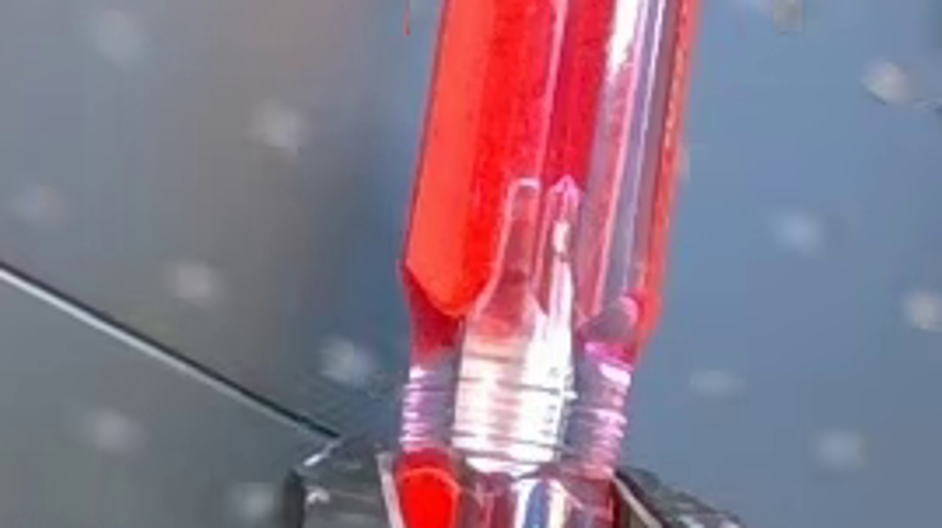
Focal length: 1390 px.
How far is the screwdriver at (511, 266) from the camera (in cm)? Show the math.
Physical size: about 3.4 cm
Opposite edges: (403, 252), (656, 286)
Size in pixels = sqrt((656 - 403)^2 + (286 - 252)^2) = 255 px
Distance from the camera = focal length * physical size / size in pixels = 1390 * 3.4 / 255 = 18.5 cm
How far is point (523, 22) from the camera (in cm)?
18.2
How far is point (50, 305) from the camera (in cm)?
18.9
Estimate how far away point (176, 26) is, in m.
0.184
